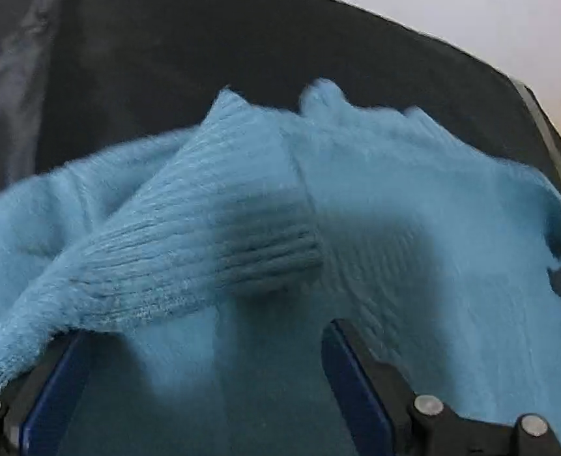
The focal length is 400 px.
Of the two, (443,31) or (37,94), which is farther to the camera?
(443,31)

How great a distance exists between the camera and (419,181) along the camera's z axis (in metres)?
0.218

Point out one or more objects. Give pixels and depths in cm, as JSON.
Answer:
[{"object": "teal knit sweater", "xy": [378, 232], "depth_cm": 18.7}]

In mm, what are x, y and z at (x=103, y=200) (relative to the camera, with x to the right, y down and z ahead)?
(-63, -10, 133)

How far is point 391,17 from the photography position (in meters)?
0.770

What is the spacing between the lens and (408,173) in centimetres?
21.6

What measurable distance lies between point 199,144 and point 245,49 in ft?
0.381

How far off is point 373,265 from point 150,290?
0.101 m

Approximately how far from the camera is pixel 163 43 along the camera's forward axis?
203 mm

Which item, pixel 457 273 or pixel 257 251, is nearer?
pixel 257 251

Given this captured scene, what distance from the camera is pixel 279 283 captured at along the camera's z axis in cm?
14.7

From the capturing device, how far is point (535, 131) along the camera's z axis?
0.428 metres

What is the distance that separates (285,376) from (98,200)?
93 mm

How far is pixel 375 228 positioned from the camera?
7.36 inches

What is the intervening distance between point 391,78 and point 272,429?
26.5cm

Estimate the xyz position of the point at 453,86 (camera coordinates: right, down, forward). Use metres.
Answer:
(0.172, -0.132, 0.346)

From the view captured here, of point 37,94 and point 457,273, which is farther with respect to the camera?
point 457,273

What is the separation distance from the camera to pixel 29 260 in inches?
4.43
